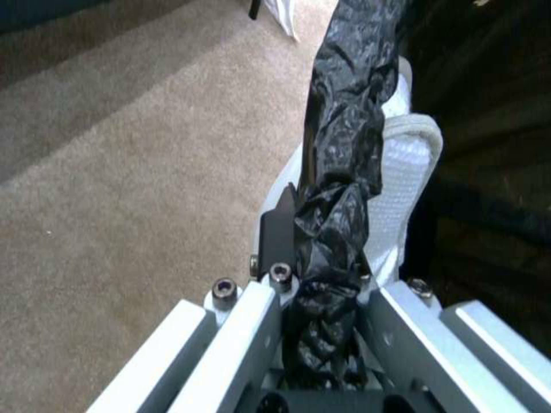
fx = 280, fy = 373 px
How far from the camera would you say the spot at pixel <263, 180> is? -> The camera is 60.5 cm from the spot at pixel <263, 180>.
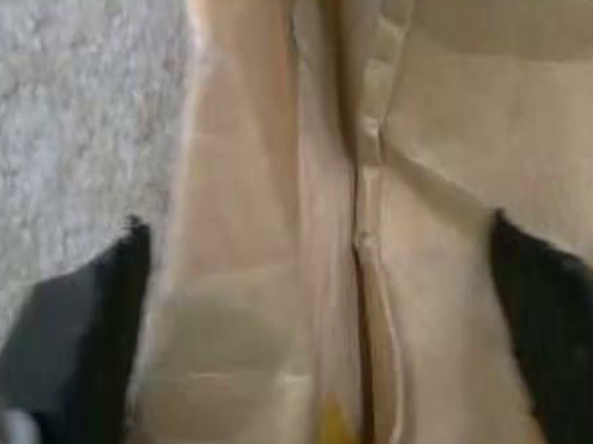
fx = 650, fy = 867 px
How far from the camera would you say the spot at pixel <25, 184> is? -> The camera is 15.0 cm from the spot at pixel <25, 184>.
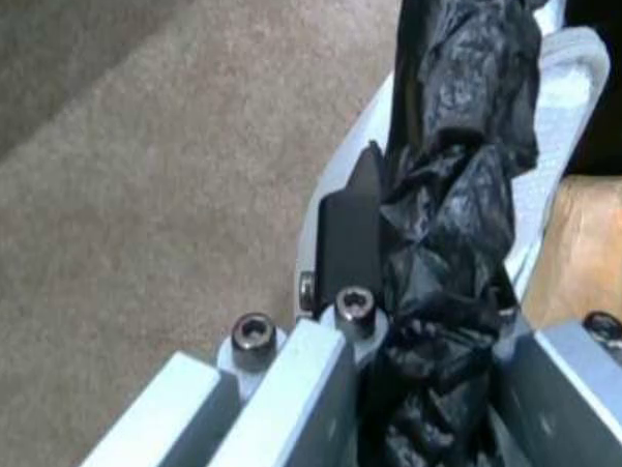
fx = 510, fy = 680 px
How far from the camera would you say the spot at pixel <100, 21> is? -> The camera is 51.6 cm from the spot at pixel <100, 21>.
